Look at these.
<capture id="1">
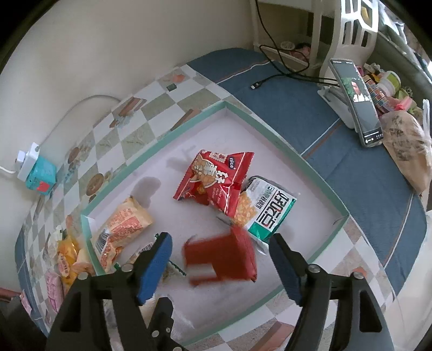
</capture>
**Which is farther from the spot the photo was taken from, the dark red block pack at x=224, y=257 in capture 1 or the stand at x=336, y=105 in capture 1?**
the stand

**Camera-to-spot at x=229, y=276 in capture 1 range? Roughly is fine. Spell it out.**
fourteen centimetres

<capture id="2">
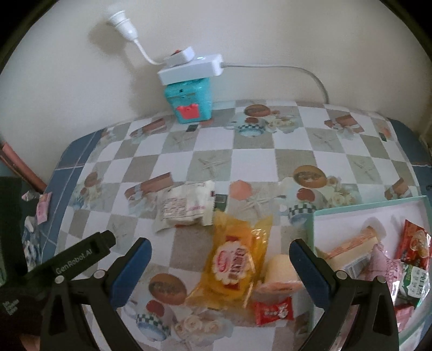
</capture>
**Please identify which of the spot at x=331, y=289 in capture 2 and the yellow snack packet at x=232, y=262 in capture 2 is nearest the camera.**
the spot at x=331, y=289 in capture 2

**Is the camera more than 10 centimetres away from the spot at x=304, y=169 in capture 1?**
yep

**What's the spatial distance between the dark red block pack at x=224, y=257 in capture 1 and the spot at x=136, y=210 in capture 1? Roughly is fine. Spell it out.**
twelve centimetres

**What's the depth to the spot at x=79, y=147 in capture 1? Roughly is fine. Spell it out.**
thirty-one centimetres

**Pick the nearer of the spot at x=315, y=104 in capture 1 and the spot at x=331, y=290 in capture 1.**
the spot at x=331, y=290 in capture 1

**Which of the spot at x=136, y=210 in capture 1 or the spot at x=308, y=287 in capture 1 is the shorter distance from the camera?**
the spot at x=308, y=287 in capture 1

